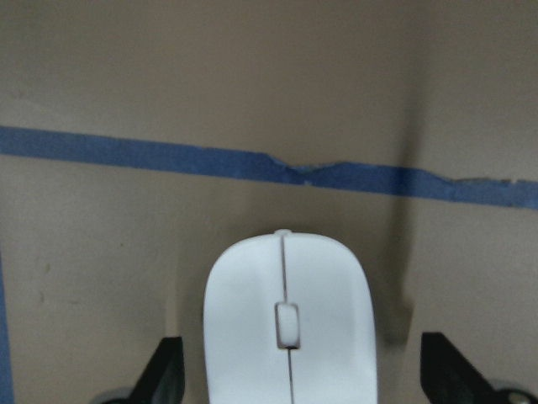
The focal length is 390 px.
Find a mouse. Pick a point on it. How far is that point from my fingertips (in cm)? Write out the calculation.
Where the fingertips would meet: pixel (299, 342), depth ≈ 16.0 cm
Mouse: pixel (290, 332), depth ≈ 12.5 cm
Ahead = object depth - fingertip depth = 12.5 - 16.0 = -3.5 cm
Right of the fingertips ≈ -0.5 cm
Down from the fingertips ≈ -1.6 cm
Total distance = √(ahead² + right² + down²) = √((-3.5)² + (-0.5)² + (-1.6)²) = 3.9 cm
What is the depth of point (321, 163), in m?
0.134
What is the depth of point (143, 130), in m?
0.133
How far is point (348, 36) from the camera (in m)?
0.124
